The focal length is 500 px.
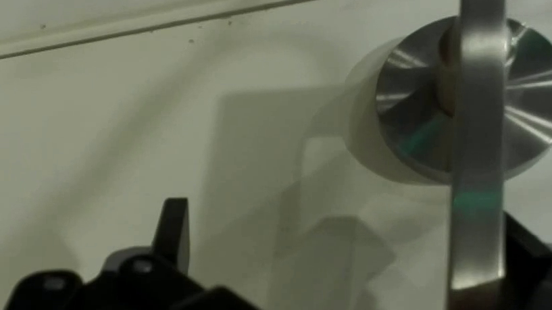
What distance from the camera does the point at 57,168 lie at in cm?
25.8

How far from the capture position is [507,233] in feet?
0.448

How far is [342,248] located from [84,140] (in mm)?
149

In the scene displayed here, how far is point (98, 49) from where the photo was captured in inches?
10.85

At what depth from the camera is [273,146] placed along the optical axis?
0.227 m

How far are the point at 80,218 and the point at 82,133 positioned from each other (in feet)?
0.156

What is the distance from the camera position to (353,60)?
0.753 ft

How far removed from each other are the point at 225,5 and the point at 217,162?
0.087m

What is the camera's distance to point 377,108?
20.6 centimetres

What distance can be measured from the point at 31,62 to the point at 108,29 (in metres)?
0.055

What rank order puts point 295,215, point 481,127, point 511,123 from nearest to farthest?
1. point 481,127
2. point 511,123
3. point 295,215

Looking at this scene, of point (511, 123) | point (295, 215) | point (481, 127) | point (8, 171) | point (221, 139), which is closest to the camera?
point (481, 127)

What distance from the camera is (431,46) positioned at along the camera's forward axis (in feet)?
0.675

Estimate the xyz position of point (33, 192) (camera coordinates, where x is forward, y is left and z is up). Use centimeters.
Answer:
(25.7, 13.1, -2.1)

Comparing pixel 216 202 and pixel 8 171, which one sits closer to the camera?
pixel 216 202

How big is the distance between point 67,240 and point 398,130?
0.167 meters

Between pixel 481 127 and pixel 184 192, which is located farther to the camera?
pixel 184 192

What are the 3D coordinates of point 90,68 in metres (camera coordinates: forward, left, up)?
(0.273, 0.106, 0.049)

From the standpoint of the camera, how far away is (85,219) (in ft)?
0.794

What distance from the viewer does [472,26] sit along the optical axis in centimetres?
14.6

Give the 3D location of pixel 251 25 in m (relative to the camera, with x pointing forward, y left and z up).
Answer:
(0.251, 0.013, 0.066)

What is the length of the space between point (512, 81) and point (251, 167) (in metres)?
0.110
